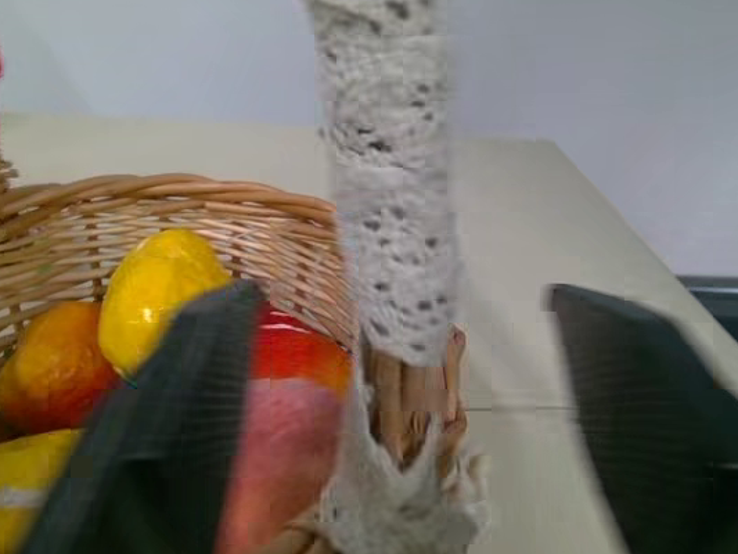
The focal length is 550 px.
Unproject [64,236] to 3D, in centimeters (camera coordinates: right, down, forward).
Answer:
(-13.3, -1.8, 23.3)

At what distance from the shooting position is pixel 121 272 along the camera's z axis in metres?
0.210

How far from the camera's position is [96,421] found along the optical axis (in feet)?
0.200

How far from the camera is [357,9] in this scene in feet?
0.216

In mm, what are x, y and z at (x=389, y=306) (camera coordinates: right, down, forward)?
(3, 4, 80)

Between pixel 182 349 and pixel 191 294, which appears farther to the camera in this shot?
pixel 191 294

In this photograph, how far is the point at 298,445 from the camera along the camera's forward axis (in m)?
0.171

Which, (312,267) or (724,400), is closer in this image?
(724,400)

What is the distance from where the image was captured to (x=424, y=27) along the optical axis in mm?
69

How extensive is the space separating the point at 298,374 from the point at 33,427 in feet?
0.347

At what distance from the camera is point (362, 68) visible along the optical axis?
0.226 ft

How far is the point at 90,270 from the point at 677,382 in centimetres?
24.1

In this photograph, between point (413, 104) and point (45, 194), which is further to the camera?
point (45, 194)

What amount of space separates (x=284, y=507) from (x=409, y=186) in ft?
0.362

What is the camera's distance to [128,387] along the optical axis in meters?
0.065

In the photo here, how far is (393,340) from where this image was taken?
3.19 inches

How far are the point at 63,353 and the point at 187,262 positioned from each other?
0.199ft

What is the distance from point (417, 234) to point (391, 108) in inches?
0.69

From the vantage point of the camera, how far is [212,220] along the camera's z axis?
0.253 meters

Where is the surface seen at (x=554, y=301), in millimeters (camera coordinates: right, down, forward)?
(35, 5, 103)

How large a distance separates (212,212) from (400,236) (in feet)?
0.631
